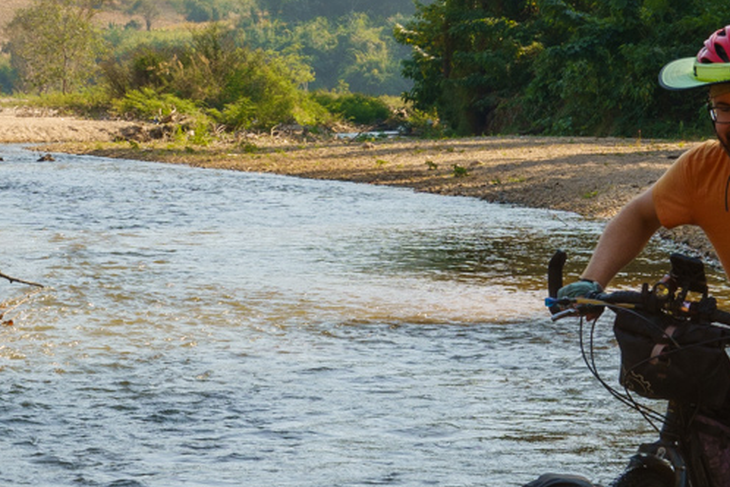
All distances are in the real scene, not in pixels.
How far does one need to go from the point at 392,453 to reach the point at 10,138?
4366 cm

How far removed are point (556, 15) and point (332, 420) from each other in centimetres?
2783

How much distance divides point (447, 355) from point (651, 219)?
21.5 feet

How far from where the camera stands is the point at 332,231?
811 inches

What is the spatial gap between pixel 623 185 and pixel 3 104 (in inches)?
1857

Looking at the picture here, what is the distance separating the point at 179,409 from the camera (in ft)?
30.0

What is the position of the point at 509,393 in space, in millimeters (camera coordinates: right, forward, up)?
(923, 9344, -959)

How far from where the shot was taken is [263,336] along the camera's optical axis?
11.9m

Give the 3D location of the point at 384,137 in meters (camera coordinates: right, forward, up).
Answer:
(0.59, 43.03, 3.12)

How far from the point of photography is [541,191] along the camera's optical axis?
24.5 meters

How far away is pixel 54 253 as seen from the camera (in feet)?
59.0

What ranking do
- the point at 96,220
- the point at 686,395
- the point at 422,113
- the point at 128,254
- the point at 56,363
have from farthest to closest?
1. the point at 422,113
2. the point at 96,220
3. the point at 128,254
4. the point at 56,363
5. the point at 686,395

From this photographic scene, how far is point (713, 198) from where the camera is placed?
416cm

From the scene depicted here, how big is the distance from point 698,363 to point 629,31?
1203 inches

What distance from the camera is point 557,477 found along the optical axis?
428cm

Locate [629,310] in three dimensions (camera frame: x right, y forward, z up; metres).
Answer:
(0.73, 4.01, -0.18)

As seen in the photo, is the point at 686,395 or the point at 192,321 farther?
the point at 192,321

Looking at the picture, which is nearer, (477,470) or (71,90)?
(477,470)

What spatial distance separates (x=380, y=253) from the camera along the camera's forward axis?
17.8 meters

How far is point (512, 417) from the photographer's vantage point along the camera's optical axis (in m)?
8.64

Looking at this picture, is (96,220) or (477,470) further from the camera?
(96,220)

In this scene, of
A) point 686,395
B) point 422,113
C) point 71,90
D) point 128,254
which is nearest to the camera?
point 686,395

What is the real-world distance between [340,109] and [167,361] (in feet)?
142
